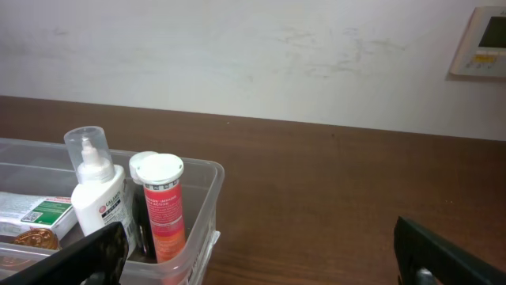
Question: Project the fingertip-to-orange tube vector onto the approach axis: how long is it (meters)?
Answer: ~0.085 m

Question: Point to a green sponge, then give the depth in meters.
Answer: not in frame

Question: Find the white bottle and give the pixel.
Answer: (100,197)

